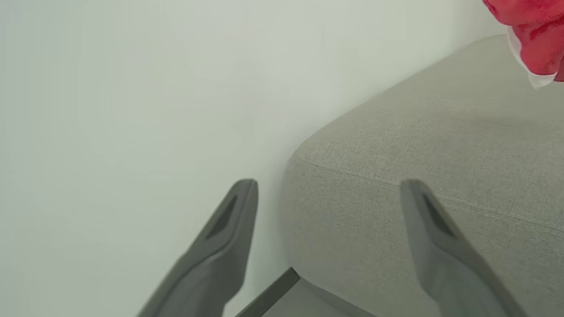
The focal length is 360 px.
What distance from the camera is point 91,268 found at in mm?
476

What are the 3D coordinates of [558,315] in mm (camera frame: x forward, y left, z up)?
(327, -273, -159)

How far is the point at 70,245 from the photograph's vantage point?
1.482 ft

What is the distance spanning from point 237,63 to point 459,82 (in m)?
0.42

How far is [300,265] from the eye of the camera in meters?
0.62

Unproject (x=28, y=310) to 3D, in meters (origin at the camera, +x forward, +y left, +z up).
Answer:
(0.438, 0.277, -0.167)

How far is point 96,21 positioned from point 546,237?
1.703 feet

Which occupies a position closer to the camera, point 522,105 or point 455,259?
point 455,259

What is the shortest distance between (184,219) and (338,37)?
420mm

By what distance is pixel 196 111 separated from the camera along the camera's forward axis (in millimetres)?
517

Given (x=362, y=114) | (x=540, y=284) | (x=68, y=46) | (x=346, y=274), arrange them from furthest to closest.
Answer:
(x=362, y=114), (x=346, y=274), (x=68, y=46), (x=540, y=284)

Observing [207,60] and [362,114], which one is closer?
[207,60]

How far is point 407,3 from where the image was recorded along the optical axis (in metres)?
0.80

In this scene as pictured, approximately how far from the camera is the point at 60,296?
18.06 inches

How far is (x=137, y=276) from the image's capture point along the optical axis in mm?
521

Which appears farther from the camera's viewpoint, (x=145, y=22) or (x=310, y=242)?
(x=310, y=242)

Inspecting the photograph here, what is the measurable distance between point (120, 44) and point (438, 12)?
82.5 cm

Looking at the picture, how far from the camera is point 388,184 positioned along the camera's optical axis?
0.45 metres

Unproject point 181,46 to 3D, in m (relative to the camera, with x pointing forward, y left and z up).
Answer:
(0.478, 0.126, 0.144)

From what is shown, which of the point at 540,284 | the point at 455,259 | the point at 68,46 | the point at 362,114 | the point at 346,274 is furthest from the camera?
the point at 362,114

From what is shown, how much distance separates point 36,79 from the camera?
387mm

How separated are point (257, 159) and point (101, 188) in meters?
0.23
